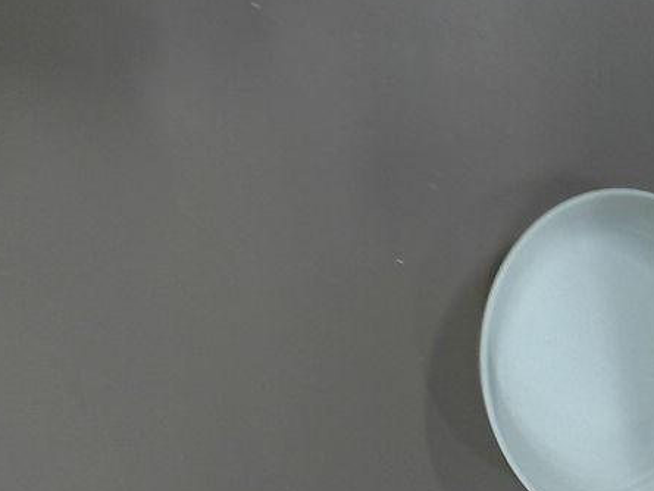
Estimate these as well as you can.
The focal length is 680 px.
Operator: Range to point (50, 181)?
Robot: 33.4 centimetres
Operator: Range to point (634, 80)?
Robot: 44.4 centimetres
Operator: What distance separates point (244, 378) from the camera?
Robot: 35.3 centimetres
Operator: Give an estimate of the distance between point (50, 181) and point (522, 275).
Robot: 26.3 centimetres
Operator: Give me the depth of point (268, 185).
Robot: 36.6 centimetres
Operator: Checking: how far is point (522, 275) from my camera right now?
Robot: 40.1 centimetres
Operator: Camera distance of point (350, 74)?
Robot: 38.6 centimetres
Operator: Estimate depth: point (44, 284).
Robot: 33.0 centimetres
